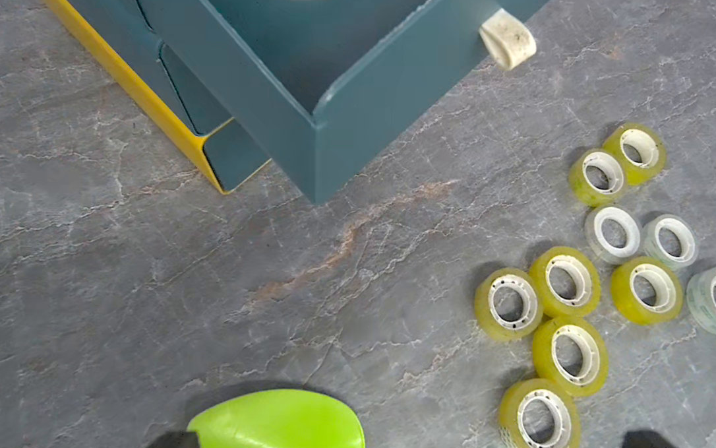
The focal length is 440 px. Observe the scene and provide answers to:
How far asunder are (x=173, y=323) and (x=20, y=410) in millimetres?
87

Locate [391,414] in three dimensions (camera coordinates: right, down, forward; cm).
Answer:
(2.3, 11.4, 28.9)

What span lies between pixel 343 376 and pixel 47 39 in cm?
32.9

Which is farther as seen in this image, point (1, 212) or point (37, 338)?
point (1, 212)

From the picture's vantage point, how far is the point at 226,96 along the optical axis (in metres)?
0.157

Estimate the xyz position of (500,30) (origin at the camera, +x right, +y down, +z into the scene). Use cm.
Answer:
(5.4, -6.8, 16.0)

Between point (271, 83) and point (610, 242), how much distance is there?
0.321 m

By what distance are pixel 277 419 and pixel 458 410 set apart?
0.115 metres

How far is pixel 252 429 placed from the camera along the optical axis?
0.274 metres

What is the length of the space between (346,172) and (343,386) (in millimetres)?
175

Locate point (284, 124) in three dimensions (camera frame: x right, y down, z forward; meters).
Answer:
(-0.021, -0.027, 0.132)

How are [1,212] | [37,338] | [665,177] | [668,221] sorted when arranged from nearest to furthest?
[37,338]
[1,212]
[668,221]
[665,177]

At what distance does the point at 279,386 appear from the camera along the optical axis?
291 mm

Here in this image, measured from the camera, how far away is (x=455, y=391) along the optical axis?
0.972ft

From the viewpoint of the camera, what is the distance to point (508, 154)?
36.0 cm

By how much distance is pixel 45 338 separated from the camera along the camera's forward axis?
0.293 meters

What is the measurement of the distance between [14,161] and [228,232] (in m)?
0.152

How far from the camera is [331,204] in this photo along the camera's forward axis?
33.4cm

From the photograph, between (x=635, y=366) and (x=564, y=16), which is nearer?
(x=635, y=366)

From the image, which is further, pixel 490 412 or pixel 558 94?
pixel 558 94

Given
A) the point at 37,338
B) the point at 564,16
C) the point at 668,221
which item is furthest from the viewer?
the point at 564,16

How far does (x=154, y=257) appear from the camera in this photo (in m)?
0.312

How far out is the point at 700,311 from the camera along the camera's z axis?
318 millimetres
